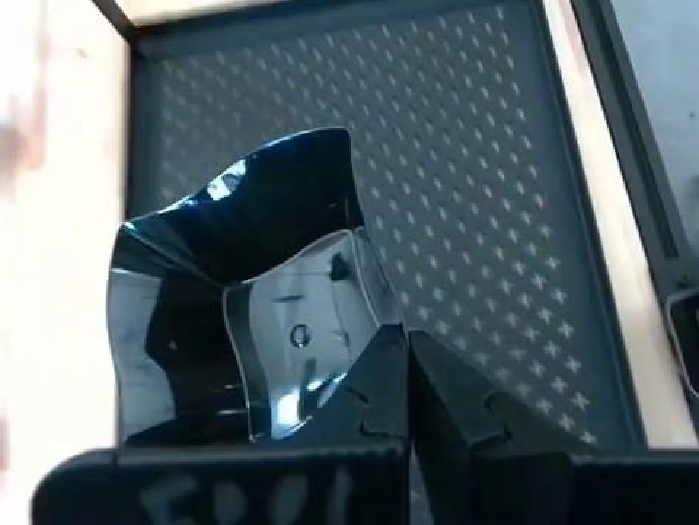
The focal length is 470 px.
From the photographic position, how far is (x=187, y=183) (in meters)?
0.257

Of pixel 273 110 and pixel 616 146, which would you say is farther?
pixel 273 110

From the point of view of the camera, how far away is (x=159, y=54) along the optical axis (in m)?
0.280

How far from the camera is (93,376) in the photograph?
23.7 centimetres

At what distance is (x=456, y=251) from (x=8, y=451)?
239 millimetres

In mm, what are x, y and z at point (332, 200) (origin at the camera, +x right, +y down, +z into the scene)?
(-5, -18, 140)

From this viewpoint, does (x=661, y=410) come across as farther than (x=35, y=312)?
No

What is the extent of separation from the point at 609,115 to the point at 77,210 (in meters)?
0.286

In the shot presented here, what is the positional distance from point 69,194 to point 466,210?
21.6 cm

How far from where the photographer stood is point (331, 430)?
0.062 meters

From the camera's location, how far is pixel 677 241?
0.214 m

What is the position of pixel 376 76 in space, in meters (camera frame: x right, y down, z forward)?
(0.015, -0.102, 0.258)

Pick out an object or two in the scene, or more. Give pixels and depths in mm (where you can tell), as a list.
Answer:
- black mesh tray (481, 191)
- glossy black mini shaped plate (249, 277): 149 mm

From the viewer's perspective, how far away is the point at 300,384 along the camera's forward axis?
0.138 meters

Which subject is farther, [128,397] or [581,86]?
[581,86]

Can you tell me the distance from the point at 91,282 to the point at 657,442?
0.921 feet

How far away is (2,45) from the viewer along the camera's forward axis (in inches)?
11.70

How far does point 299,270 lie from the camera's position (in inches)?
5.70
